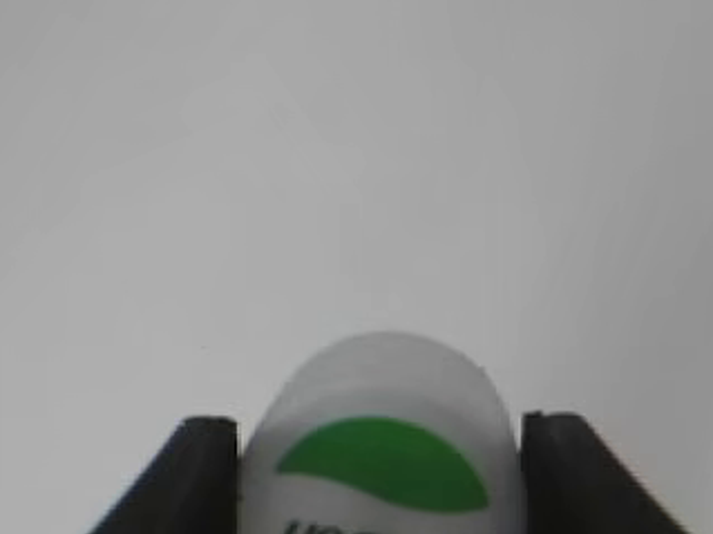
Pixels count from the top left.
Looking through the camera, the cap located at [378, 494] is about 10.8 cm away.
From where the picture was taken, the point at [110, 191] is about 32.3 cm away.
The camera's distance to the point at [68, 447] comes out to 32.4 cm.
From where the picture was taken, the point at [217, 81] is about 32.2 cm away.
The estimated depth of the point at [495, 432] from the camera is 10.9 cm.
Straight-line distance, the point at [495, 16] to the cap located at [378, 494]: 23.9 cm.
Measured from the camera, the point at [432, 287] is 32.4 cm away.
